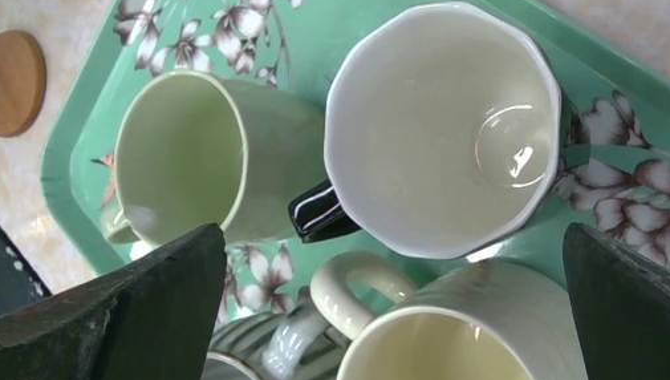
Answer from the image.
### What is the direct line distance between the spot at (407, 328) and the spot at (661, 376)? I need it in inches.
Estimated: 7.2 in.

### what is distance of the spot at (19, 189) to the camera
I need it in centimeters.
51.3 cm, roughly.

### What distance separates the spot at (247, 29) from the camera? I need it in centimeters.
About 37.3 cm from the camera.

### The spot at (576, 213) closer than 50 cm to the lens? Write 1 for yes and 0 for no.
1

